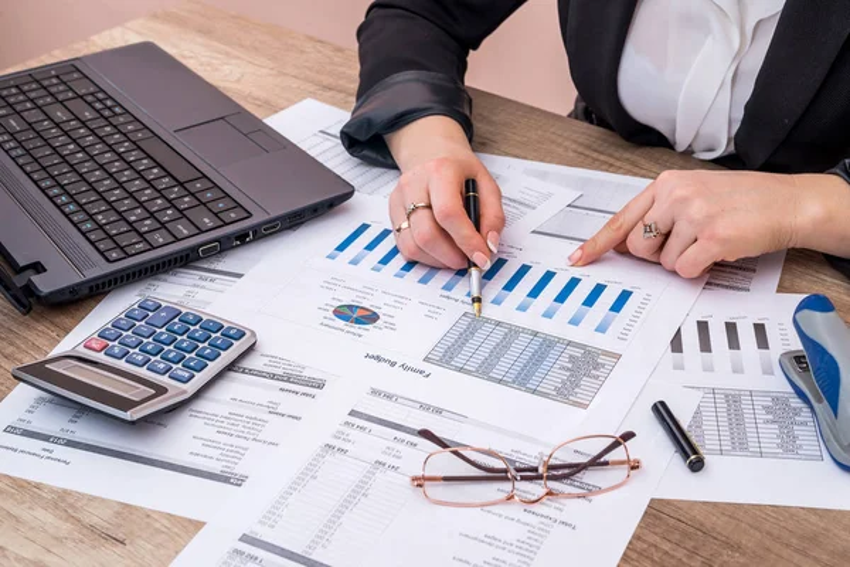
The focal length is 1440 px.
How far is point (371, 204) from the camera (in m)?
1.029
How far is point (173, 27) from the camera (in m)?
1.262
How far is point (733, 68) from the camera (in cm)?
106.9
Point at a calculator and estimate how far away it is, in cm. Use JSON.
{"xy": [142, 360], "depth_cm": 84.3}
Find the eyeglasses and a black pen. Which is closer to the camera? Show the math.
Eyeglasses: at (505, 475), depth ≈ 78.8 cm
Black pen: at (476, 223), depth ≈ 96.4 cm
Compare the depths: 78.8 < 96.4
Answer: eyeglasses
